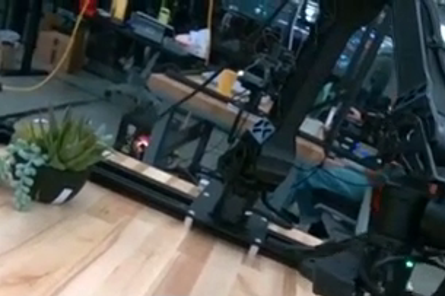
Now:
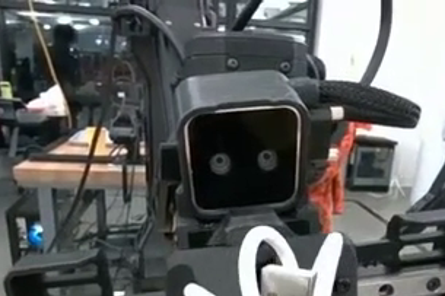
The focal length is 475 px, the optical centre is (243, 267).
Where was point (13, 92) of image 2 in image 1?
[169, 21]
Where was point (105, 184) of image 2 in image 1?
[218, 121]
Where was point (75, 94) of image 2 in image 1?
[219, 44]
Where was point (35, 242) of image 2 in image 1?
[135, 151]
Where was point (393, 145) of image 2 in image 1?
out of view
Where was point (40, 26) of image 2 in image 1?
out of view
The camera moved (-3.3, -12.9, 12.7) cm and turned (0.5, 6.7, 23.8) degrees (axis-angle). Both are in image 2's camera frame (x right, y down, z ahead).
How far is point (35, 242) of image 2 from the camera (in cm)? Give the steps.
Same point in image 1: (135, 151)
Lens distortion: small
Without the rotation = (135, 151) rotated by (-0.5, -6.7, -23.8) degrees = (38, 218)
Shift in y = 218 - 242 = -24 px
Pixels from centre = 218 - 267 = -49 px
Depth = (focal length · move down - pixels from centre · move ahead) / shift = (475 · (-12.9) - (-49) · 12.7) / (-24) = (-6127.5 - (-622.3)) / (-24) = -5505.2 / (-24) = 229.4 cm
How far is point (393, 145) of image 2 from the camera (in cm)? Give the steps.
Same point in image 1: out of view, so can't triangulate
Estimated depth ≈ 389.7 cm
